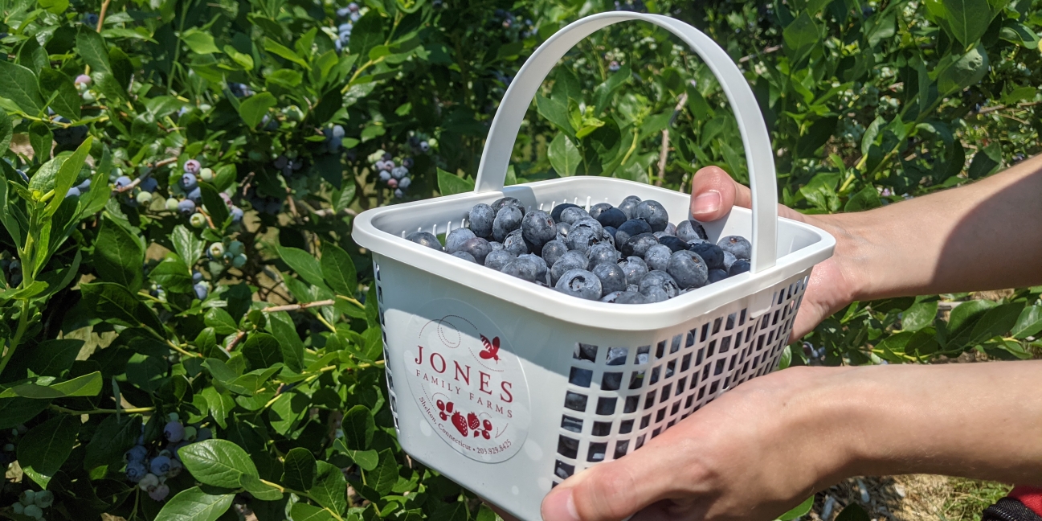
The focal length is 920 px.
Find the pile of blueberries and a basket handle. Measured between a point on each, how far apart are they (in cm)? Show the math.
Pile of blueberries: at (596, 249), depth ≈ 52.1 cm
Basket handle: at (718, 67), depth ≈ 47.9 cm
Gap across the image ≈ 11.2 cm
Depth gap = 52.1 - 47.9 = 4.2 cm
Total distance = √(gap across the image² + depth gap²) = √(11.2² + 4.2²) = 12.0 cm
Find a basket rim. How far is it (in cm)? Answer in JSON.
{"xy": [581, 305], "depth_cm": 42.5}
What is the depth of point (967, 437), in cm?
50.0
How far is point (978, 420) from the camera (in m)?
0.500
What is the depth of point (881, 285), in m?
0.728
